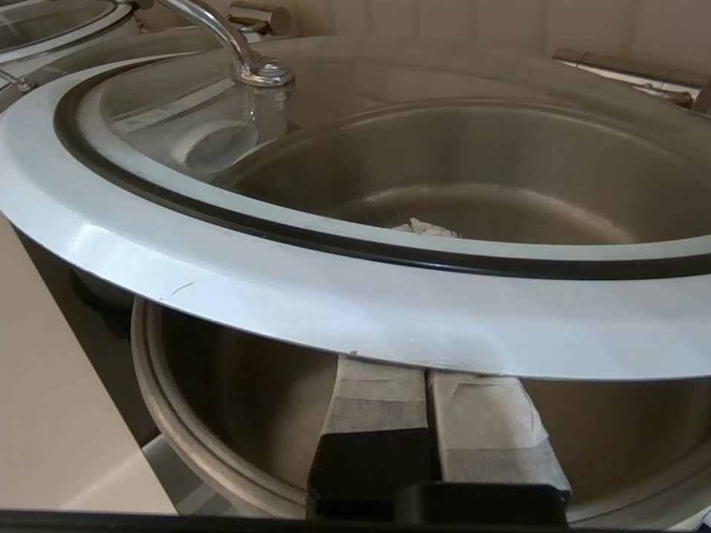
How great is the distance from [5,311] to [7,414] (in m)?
0.122

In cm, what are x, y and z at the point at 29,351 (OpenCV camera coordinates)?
(-25.4, 6.6, 37.1)

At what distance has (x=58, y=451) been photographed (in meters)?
0.301

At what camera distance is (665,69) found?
0.323m

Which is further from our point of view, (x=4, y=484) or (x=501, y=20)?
(x=501, y=20)

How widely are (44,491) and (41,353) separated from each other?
0.126 meters

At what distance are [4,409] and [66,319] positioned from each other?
3.32 inches

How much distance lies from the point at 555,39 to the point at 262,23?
0.365 metres

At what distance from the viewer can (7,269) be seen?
1.500ft

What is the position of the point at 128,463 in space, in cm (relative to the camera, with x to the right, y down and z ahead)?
(-13.7, 12.0, 28.7)

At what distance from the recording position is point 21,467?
0.294 m

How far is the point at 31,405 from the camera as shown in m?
0.331

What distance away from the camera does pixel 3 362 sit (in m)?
0.367

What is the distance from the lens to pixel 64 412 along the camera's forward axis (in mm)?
323

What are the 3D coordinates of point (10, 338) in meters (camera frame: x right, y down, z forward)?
(-0.278, 0.058, 0.385)

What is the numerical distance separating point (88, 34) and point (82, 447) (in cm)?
63.2

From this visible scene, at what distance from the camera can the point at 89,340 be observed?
371mm

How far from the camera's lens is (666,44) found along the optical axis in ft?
1.037

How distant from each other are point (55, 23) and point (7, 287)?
2.147 feet
